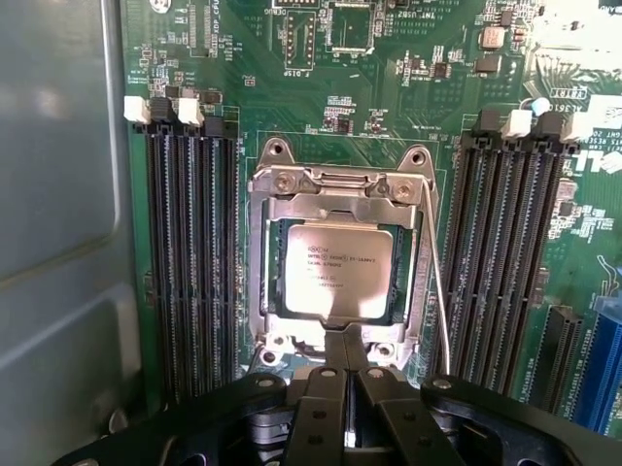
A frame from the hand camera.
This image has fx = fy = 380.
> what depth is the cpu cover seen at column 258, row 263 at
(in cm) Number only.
16.2
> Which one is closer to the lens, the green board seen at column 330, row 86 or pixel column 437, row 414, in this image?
pixel column 437, row 414
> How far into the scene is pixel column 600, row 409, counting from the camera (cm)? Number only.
15.9
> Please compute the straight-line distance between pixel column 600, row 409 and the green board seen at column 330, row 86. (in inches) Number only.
6.8
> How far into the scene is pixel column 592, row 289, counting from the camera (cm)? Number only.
15.6
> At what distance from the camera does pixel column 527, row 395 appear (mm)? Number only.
171
